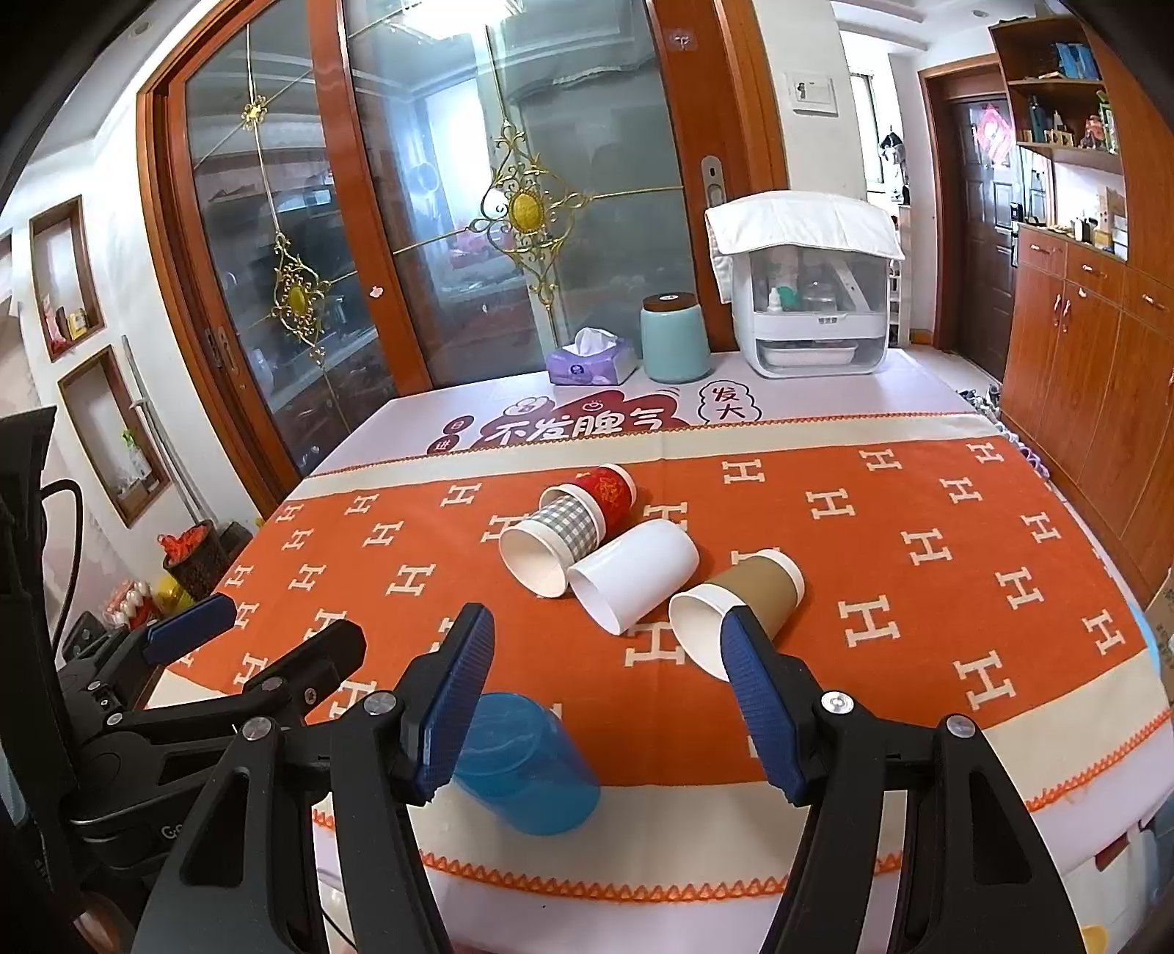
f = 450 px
Input: What is the depth value of the teal canister?
Output: 0.667 m from the camera.
Input: What is the depth value of the tissue box at (609, 365)?
Output: 0.724 m from the camera.
Input: What is the depth value of the brown-sleeved cup at (768, 584)?
Output: 0.289 m from the camera.
Input: What is the depth value of the red patterned cup at (605, 488)?
Output: 0.414 m from the camera.
Input: What is the depth value of the blue plastic cup at (519, 763)?
Output: 0.178 m from the camera.
Input: The teal canister: how wide?
Output: Something like 0.104 m.
